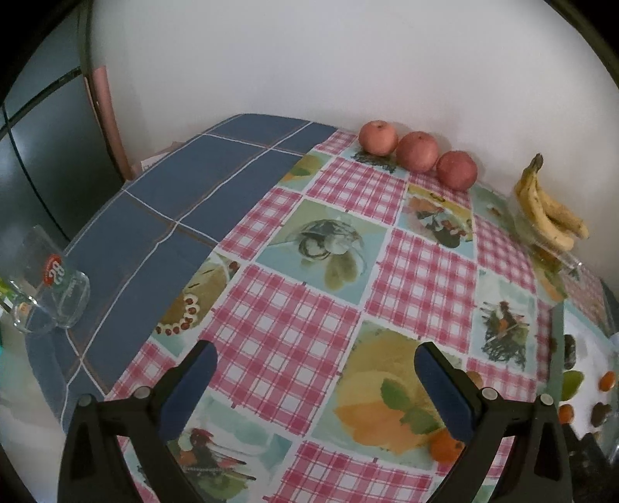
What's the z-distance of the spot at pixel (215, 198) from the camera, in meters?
Looking through the camera, the spot at pixel (215, 198) is about 0.298 meters away.
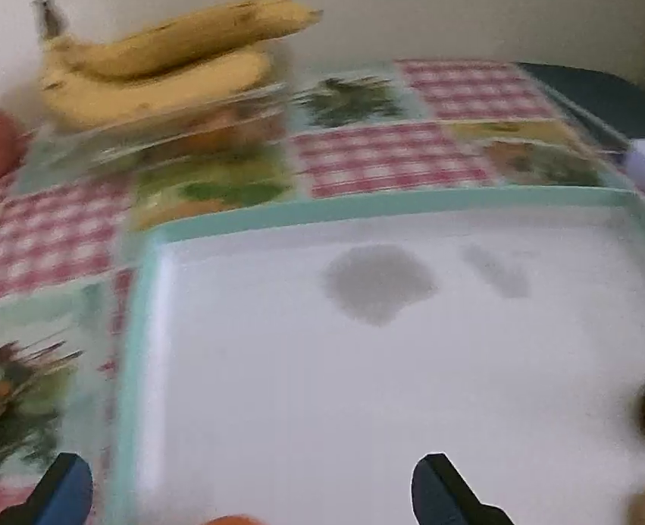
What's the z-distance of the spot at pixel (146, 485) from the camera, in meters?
Looking through the camera, the spot at pixel (146, 485) is about 0.163 meters away.
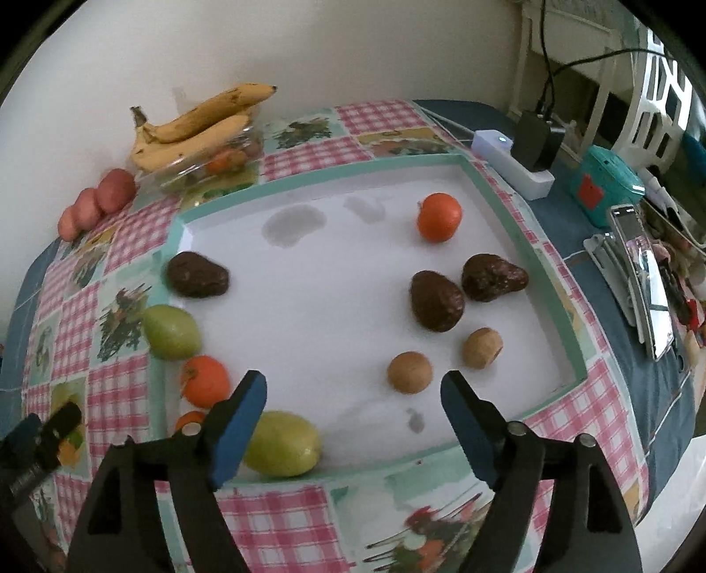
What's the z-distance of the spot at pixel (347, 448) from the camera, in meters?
Looking through the camera, the spot at pixel (347, 448) is about 0.148 meters away.
